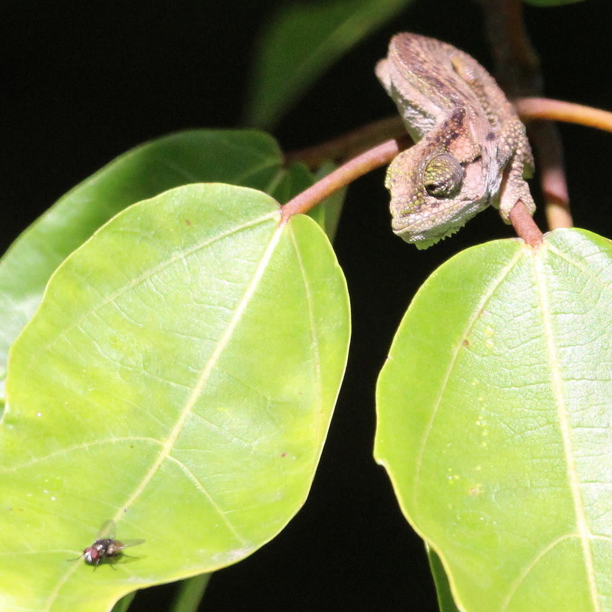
Q1. Which of the two, the fly seen at [106, 546] or the chameleon seen at [451, 142], is further from the camera? Format: JSON
A1. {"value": "chameleon"}

Q2. What's the depth to point [195, 434] in centimeters? Format: JSON
A2. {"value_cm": 15.1}

Q3. Who's closer to the camera, point [282, 377] or point [449, 188]? Format: JSON
A3. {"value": "point [282, 377]"}

Q4. From the camera, how far is point [538, 307] in centimeters? Format: JSON
A4. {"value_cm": 15.5}

Q5. How far is it from point [449, 188] over to the chameleon seen at [451, 142] in centimeters? Format: JSON
A5. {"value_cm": 0.9}

Q6. The fly seen at [106, 546] from point [538, 307], distance in centimeters? Format: JSON
A6. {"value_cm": 7.1}

